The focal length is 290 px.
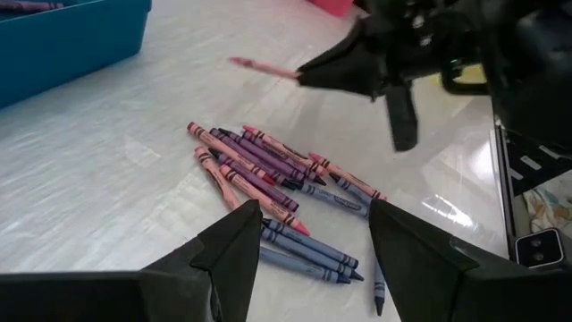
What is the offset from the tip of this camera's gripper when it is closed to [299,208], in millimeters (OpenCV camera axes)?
(0, 19, 141)

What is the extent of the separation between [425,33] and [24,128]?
30.3cm

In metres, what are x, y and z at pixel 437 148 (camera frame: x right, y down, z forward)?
(0.207, -0.022, 0.401)

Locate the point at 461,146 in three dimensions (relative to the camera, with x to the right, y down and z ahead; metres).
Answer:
(0.260, -0.027, 0.433)

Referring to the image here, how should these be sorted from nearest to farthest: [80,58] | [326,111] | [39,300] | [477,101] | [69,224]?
1. [39,300]
2. [69,224]
3. [80,58]
4. [326,111]
5. [477,101]

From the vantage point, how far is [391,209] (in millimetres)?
95

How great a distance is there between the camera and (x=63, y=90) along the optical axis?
0.23 metres

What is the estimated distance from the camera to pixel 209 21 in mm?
375

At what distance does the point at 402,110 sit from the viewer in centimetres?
22.3

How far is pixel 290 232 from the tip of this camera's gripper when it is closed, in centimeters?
11.9

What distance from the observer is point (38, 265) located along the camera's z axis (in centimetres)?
16.0

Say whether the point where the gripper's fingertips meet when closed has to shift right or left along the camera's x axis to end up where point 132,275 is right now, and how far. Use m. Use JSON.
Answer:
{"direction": "left", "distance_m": 0.030}

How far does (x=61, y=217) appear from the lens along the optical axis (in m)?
0.18

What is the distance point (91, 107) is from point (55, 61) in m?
0.04

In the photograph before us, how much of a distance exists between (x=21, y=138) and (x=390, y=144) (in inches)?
13.90

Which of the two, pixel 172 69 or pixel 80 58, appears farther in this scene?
pixel 172 69

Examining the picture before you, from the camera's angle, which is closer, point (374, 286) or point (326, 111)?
point (374, 286)

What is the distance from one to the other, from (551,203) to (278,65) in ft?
7.92

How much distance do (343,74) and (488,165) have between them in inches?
12.07

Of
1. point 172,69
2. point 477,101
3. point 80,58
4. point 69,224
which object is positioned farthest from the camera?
point 477,101

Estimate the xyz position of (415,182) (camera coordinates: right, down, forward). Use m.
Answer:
(0.149, 0.021, 0.339)

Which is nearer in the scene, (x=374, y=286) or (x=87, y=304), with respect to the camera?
(x=87, y=304)

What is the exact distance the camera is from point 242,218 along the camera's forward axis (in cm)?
8.8

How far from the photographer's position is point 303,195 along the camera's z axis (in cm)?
26.2

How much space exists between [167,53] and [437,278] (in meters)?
0.33

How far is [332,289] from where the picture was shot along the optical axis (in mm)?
219

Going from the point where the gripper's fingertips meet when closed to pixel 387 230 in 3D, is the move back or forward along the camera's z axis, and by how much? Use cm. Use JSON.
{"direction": "back", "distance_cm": 2.0}
